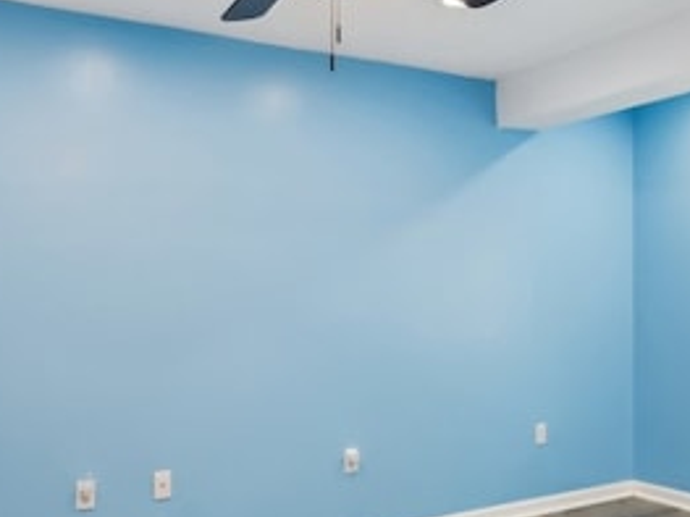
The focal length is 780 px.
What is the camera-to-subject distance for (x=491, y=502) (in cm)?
439

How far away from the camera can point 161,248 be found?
3.60 meters

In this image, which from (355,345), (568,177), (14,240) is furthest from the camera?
(568,177)

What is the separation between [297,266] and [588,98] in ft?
5.55

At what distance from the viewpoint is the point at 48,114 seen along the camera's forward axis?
3.41 m

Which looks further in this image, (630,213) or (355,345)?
(630,213)

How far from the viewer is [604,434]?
4.82 meters

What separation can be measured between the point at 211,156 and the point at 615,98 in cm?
201

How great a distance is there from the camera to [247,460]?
3.72m

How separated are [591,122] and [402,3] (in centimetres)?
208

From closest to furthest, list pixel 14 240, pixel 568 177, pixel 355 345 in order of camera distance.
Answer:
pixel 14 240 → pixel 355 345 → pixel 568 177

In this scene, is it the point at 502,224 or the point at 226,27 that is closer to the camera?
the point at 226,27

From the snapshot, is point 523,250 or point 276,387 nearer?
point 276,387

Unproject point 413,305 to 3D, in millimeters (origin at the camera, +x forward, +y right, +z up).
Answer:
(4213, 382, -264)

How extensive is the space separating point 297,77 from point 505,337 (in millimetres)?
1893

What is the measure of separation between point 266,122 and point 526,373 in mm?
2119

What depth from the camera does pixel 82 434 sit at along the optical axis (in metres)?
3.39

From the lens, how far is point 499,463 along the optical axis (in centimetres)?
444

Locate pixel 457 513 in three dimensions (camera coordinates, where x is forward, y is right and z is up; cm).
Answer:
(427, 64, -143)

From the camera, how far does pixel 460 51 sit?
3.97 m

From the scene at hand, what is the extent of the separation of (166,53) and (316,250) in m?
1.16

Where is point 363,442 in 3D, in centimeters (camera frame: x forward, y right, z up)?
(402, 11, -97)

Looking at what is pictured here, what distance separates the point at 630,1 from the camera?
129 inches
